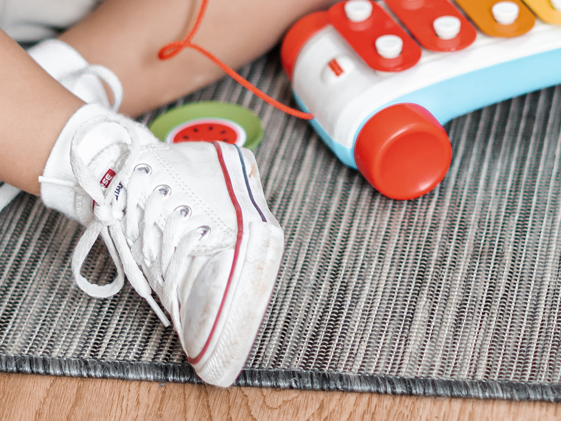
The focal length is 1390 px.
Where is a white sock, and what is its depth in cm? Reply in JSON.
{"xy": [85, 150], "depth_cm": 72.4}
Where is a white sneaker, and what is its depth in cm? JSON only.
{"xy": [179, 235], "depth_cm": 70.8}
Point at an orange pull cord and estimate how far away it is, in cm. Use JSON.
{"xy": [207, 53], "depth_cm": 84.2}
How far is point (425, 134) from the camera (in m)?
0.774
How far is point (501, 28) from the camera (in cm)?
80.6
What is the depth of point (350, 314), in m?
0.733
